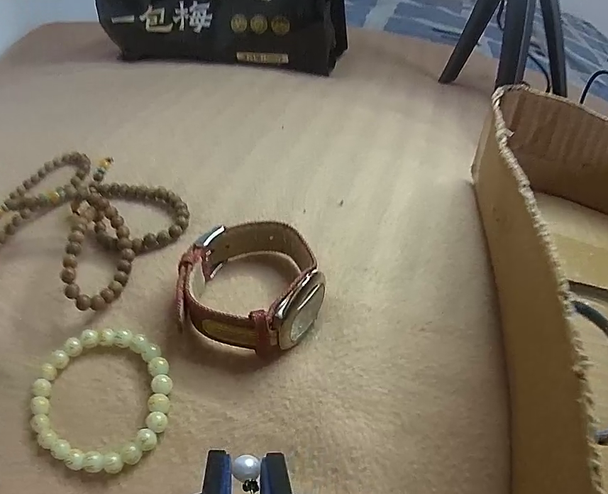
Along the camera's viewing axis, the spot at pixel (1, 101) is 36.4 cm out.
The distance separating the spot at pixel (515, 373) and the cardboard box @ (552, 309) is roughly 4.3 cm.
Of the two, the spot at pixel (515, 373) and the cardboard box @ (552, 309), the one nearest the camera is the cardboard box @ (552, 309).
The depth of the spot at pixel (474, 212) is 23.2 cm.
From the lens, the spot at pixel (191, 480) is about 12.6 cm away.
Relative to the camera, the spot at pixel (494, 256) sits at a depth of 19.5 cm.
Straight-line distance, the spot at pixel (474, 212) to the spot at pixel (286, 212): 10.4 cm.
